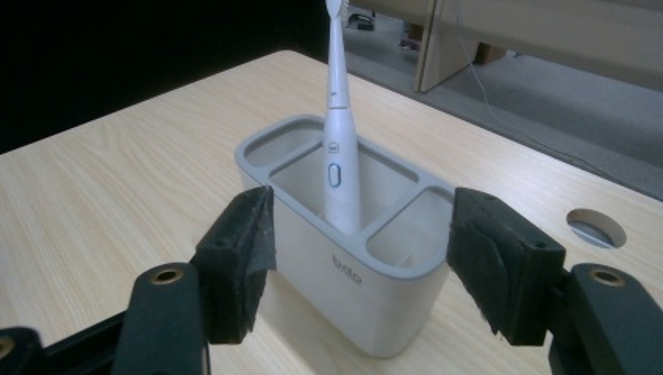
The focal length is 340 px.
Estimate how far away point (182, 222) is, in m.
0.329
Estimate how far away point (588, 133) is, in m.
1.601
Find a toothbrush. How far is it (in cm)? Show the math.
Pixel: (340, 138)
Opposite edges: (326, 117), (352, 116)
Size in the image = sqrt((352 - 326)^2 + (117 - 116)^2) = 26 px
Physical size: about 1.7 cm
Depth = focal length * physical size / size in the image = 340 * 1.7 / 26 = 22.2 cm
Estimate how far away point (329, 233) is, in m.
0.176
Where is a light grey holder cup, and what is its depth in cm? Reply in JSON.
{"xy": [369, 275], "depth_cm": 16.6}
